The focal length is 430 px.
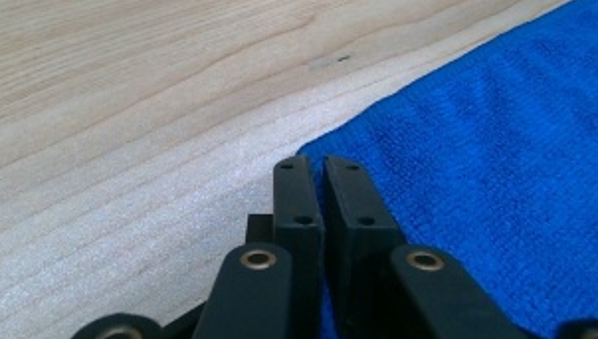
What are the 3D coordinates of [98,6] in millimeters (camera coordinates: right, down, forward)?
(-68, -55, 140)

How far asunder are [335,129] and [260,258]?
6.3 cm

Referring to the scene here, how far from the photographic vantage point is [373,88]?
0.15 m

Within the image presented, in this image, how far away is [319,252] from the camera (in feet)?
0.25

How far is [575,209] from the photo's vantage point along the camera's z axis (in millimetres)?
117

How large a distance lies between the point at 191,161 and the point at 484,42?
12.6cm

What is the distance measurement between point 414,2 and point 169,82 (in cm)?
10.7

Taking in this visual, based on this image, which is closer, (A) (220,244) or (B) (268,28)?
(A) (220,244)

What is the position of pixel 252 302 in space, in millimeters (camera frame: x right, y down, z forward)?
(-7, 18, 59)

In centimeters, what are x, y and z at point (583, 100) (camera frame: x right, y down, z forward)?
(10.0, -2.4, 15.6)

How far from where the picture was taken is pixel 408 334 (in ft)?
0.20

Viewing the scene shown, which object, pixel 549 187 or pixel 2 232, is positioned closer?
pixel 2 232

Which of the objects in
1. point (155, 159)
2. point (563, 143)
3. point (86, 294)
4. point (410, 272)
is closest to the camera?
point (410, 272)

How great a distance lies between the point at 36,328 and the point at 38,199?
0.103 ft

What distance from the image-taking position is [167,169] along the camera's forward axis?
0.376 feet

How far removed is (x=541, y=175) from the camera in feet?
0.41

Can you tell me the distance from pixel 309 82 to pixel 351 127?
0.03 metres

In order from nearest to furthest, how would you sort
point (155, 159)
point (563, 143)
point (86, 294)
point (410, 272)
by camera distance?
point (410, 272)
point (86, 294)
point (155, 159)
point (563, 143)

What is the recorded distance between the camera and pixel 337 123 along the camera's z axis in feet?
0.44

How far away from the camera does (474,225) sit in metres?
0.11

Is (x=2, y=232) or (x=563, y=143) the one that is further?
(x=563, y=143)

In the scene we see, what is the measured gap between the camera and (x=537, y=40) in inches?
6.86

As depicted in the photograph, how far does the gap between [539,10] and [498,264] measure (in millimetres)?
141
